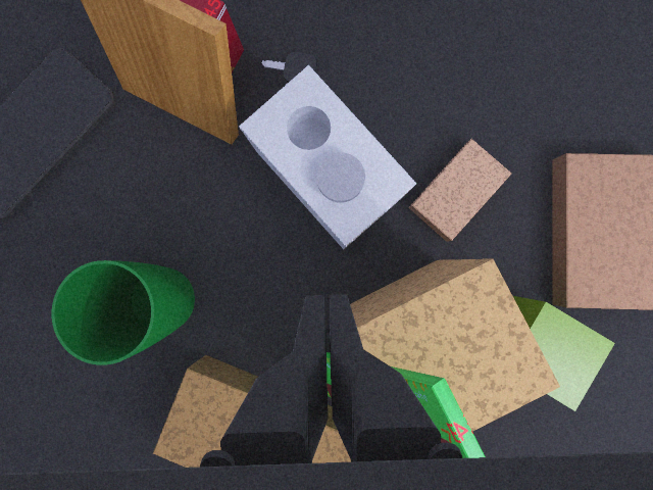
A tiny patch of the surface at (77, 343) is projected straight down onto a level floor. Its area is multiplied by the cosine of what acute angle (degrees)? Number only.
89
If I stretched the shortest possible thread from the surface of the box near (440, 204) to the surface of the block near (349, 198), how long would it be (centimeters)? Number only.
1.0
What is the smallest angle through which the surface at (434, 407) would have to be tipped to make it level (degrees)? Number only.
71
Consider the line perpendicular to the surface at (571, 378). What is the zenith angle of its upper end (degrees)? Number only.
0
